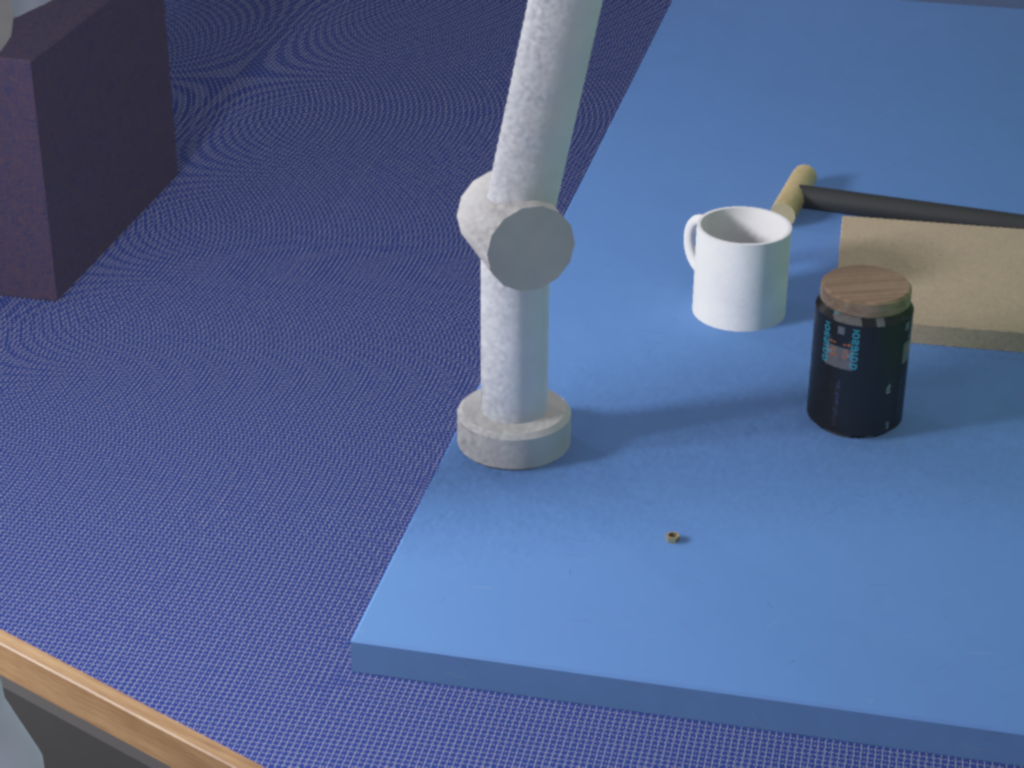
estimated depth of the hammer at (880, 205) ... 210 cm
estimated depth of the spot at (933, 262) ... 198 cm
estimated depth of the jar at (860, 351) ... 167 cm
estimated depth of the mug at (739, 267) ... 186 cm
estimated depth of the spot at (35, 2) ... 137 cm
estimated depth of the spot at (850, 765) ... 249 cm
the spot at (982, 274) depth estimate ... 195 cm
farther from lens, the spot at (601, 349) or the spot at (393, 347) ... The spot at (393, 347)
